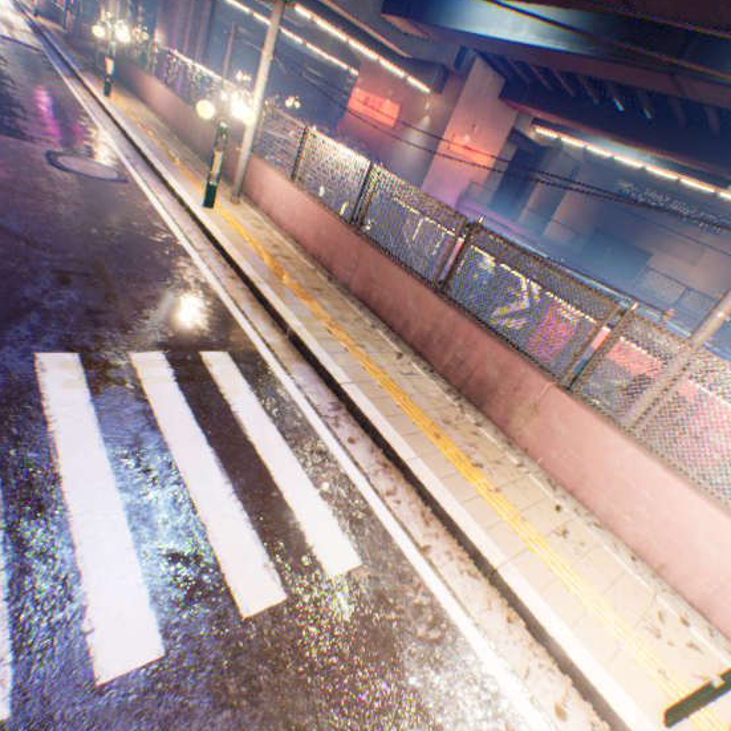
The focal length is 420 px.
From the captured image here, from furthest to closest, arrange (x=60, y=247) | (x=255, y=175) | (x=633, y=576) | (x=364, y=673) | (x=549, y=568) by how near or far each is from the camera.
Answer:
(x=255, y=175)
(x=60, y=247)
(x=633, y=576)
(x=549, y=568)
(x=364, y=673)

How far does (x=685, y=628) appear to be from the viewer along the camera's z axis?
402cm

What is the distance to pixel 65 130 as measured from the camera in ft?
36.2

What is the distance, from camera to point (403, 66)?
89.3ft

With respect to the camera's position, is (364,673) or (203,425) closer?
(364,673)

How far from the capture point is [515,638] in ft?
11.4

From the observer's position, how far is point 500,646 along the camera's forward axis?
132 inches

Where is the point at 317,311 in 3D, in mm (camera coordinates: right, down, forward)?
(-777, -888, 7072)

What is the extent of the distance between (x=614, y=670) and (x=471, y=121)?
34.0 metres

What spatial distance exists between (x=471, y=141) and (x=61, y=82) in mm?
25183

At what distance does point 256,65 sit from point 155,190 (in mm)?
84905

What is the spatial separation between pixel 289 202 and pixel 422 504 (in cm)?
786

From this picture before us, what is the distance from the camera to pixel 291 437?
4.57m

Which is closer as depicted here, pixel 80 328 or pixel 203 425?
pixel 203 425

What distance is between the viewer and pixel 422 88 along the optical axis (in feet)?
97.1

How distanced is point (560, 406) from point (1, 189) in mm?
8953

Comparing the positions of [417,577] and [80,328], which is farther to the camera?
[80,328]

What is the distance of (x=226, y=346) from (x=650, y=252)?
159 ft

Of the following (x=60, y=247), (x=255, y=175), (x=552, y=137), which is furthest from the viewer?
(x=552, y=137)

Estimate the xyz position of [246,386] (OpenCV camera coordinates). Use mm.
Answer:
(-1386, 256, 5013)

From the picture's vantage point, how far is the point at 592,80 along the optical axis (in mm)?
22551

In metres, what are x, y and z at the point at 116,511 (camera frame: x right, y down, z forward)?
(-1.83, 1.08, 3.18)

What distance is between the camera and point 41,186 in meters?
7.61
